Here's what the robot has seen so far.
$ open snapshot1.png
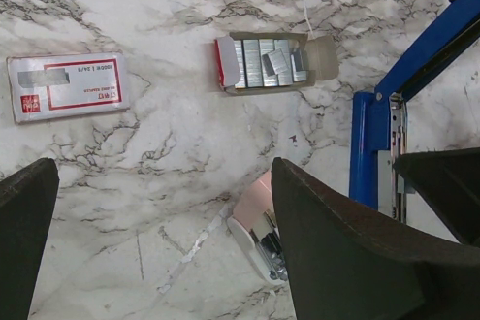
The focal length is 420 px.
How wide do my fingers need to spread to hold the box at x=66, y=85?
36 millimetres
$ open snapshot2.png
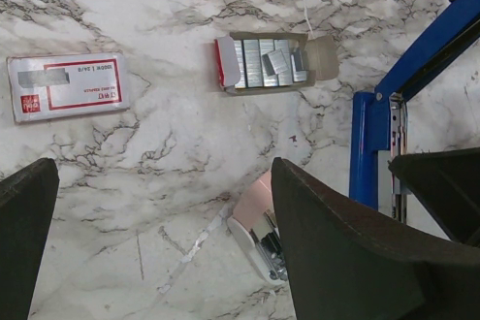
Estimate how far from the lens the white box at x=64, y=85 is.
247 millimetres
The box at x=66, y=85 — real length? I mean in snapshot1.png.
66 millimetres
